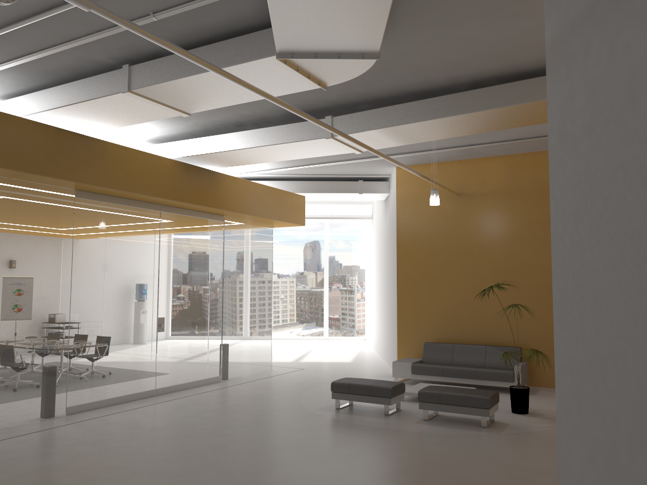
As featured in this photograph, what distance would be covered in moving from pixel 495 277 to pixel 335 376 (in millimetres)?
3844

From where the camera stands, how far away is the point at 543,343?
34.6 feet

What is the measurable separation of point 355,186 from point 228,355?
5.00 m

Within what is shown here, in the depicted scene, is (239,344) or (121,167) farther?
(239,344)

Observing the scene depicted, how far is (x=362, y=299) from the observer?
20096mm

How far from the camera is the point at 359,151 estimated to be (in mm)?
8859

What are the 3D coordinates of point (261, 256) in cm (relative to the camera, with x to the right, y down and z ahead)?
(-136, 30, 1235)

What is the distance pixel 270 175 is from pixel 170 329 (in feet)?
15.5

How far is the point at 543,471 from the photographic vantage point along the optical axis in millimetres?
5665

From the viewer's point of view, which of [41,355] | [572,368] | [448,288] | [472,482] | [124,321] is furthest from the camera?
[448,288]

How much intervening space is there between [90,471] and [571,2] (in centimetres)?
588

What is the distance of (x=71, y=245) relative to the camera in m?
8.22

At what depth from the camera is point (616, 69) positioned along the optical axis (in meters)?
3.18

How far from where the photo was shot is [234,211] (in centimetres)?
1079

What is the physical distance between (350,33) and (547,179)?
23.1 feet

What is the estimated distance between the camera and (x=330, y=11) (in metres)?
4.61

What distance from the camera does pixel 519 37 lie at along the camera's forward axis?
234 inches

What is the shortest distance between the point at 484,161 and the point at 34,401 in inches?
352

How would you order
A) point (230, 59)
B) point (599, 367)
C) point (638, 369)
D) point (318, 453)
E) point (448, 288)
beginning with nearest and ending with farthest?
1. point (638, 369)
2. point (599, 367)
3. point (230, 59)
4. point (318, 453)
5. point (448, 288)

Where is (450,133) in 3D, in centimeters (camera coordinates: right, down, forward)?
(182, -156, 800)

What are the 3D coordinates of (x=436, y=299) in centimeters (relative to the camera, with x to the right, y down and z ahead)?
(236, 119, 1163)

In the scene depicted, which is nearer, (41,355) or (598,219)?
(598,219)

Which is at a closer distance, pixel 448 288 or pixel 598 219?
pixel 598 219
